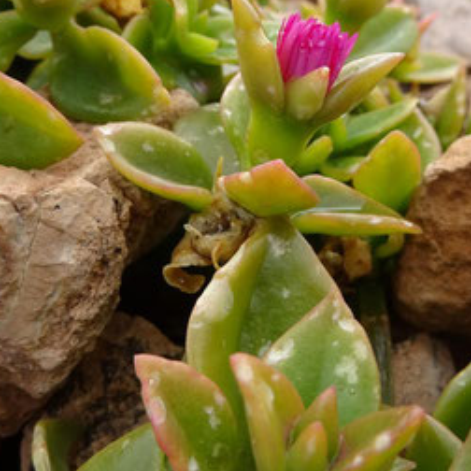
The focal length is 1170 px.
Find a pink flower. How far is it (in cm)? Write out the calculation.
Location: (311, 47)
Edges: (277, 47), (352, 49)
Span in the image = sqrt((352 - 277)**2 + (49 - 47)**2) = 75 px
Actual span ~ 1.0 cm
Depth = focal length * actual span / span in the image = 1170 * 1.0 / 75 = 15.6 cm
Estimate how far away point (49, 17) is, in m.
0.186
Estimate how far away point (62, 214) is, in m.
0.169
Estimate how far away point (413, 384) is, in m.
0.183
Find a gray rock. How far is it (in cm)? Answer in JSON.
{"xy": [466, 4], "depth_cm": 30.2}
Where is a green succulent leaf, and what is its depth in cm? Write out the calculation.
Location: (255, 299)
Edges: (200, 371), (303, 238)
Span in the image = sqrt((303 - 200)**2 + (371 - 238)**2) = 168 px
Actual span ~ 2.3 cm
Depth = focal length * actual span / span in the image = 1170 * 2.3 / 168 = 16.0 cm
